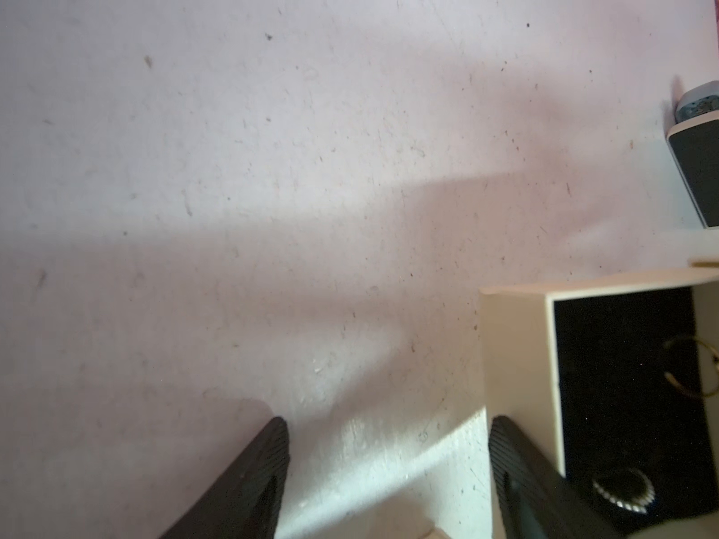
[request] Need depth of the spot at pixel x=490, y=506 from the camera. (in millimeters) Return JSON.
[reply] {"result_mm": 142}
[request] Need depth of the spot at pixel x=423, y=501 from the camera. (in millimeters) Return JSON.
[reply] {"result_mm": 125}
[request] Which has the larger depth value, the spot at pixel x=424, y=180 or the spot at pixel x=650, y=230? Return JSON.
[reply] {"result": "spot at pixel x=650, y=230"}
